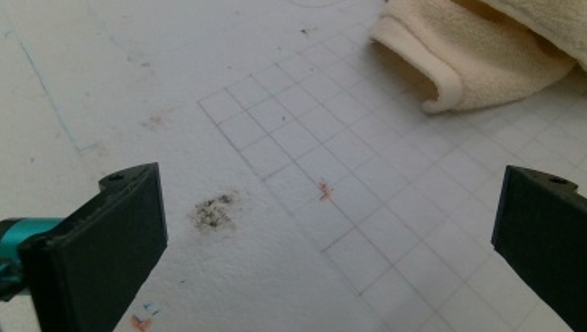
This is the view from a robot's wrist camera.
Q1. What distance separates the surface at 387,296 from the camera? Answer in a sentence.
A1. The camera is separated from the surface at 387,296 by 5.7 in.

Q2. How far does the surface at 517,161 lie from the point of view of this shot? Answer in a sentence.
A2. The surface at 517,161 lies at roughly 7.3 in from the camera.

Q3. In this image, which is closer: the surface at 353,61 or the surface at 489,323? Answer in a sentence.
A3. Of the surface at 489,323 and the surface at 353,61, the one nearer the lens is the surface at 489,323.

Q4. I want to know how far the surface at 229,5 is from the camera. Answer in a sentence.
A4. From the lens, the surface at 229,5 is about 10.7 in away.

